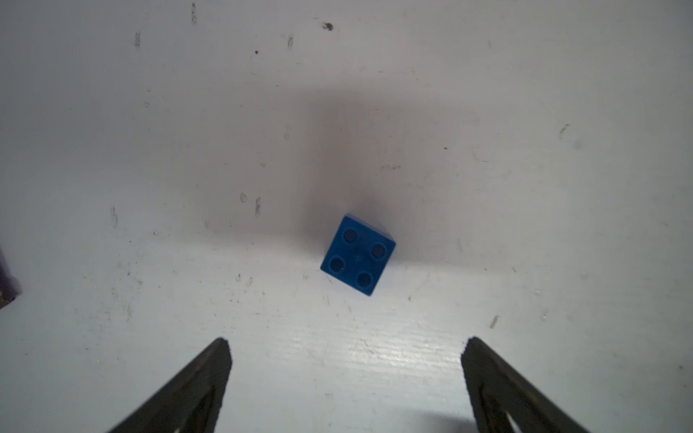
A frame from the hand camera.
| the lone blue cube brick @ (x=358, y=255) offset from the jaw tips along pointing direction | 4.5 cm. |
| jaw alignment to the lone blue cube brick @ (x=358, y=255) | Right: 0.8 cm, then up: 0.9 cm. |
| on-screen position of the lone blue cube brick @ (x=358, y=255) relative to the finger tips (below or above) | Above. |
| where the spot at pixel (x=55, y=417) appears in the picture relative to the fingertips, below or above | Below. |
